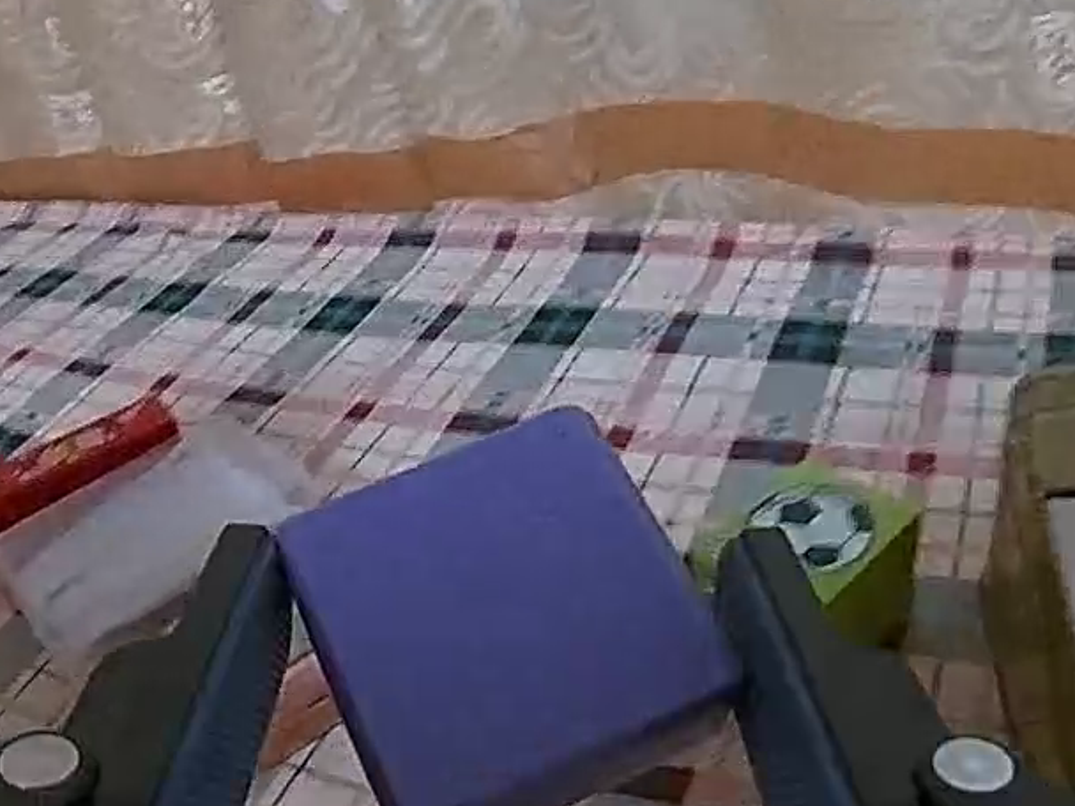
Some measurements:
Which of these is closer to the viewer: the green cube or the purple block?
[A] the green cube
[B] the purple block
B
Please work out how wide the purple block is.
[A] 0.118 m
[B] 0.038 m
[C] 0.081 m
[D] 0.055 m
B
